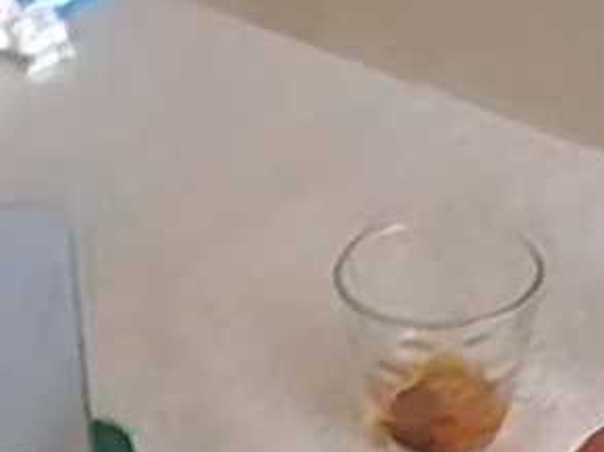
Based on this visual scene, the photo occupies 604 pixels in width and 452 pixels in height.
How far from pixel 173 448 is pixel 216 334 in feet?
0.29

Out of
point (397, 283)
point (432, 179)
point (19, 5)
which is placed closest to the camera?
point (397, 283)

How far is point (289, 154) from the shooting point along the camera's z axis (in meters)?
0.92

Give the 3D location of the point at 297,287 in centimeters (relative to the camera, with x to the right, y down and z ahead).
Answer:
(-0.2, 3.1, 78.5)

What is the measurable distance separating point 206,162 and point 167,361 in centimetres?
20.2

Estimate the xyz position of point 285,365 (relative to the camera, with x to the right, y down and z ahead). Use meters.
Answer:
(-0.008, 0.065, 0.726)

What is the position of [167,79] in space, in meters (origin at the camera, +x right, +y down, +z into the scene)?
(-0.084, -0.091, 0.993)

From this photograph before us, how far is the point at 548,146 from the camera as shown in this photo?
0.90 m

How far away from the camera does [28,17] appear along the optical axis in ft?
3.43

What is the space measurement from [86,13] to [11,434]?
0.53 m

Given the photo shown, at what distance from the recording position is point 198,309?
30.23 inches

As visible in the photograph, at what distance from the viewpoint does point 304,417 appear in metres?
0.69

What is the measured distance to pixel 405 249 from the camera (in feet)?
2.14

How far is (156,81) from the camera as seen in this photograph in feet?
3.26

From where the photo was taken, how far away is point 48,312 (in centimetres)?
59.9

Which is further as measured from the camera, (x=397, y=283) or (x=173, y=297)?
(x=173, y=297)

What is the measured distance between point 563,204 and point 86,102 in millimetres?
299

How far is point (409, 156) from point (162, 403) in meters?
0.26

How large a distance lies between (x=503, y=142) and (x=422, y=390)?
0.30 meters

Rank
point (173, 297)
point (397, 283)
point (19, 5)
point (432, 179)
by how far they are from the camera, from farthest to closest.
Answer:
1. point (19, 5)
2. point (432, 179)
3. point (173, 297)
4. point (397, 283)

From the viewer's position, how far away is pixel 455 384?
0.64 meters

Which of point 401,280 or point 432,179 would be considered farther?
point 432,179
